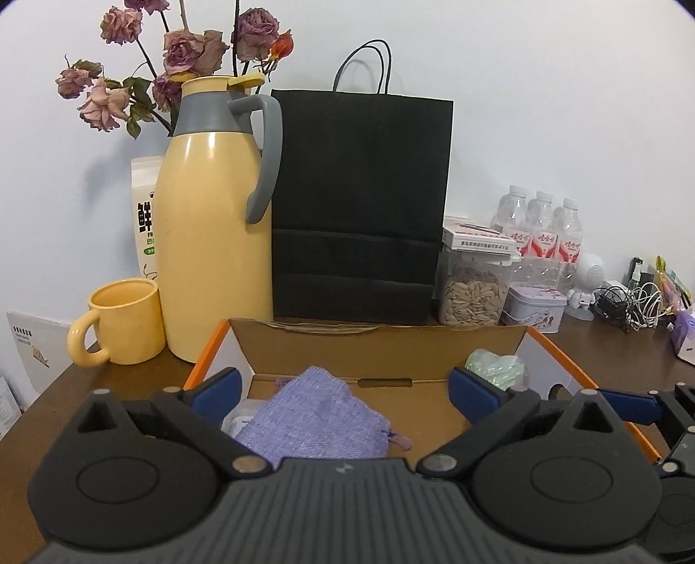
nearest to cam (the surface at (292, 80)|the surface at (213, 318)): the surface at (213, 318)
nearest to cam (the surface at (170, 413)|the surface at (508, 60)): the surface at (170, 413)
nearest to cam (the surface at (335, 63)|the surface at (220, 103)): the surface at (220, 103)
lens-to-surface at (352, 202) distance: 17.0 inches
